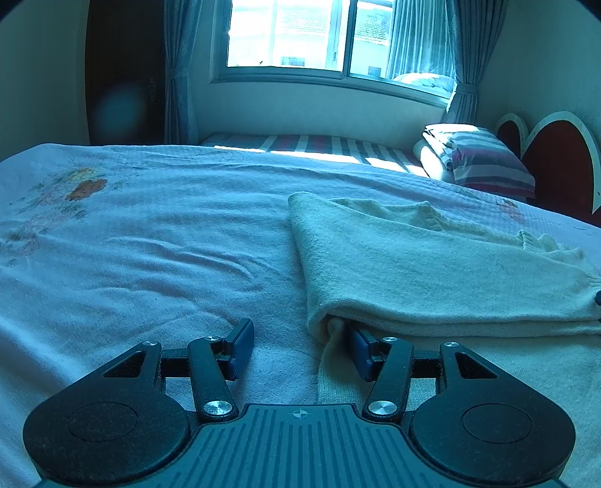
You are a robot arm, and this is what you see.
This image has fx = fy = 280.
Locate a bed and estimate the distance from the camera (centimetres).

[150, 244], 21.0cm

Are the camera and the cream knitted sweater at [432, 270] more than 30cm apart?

No

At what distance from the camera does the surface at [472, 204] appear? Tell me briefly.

33.5cm, roughly.

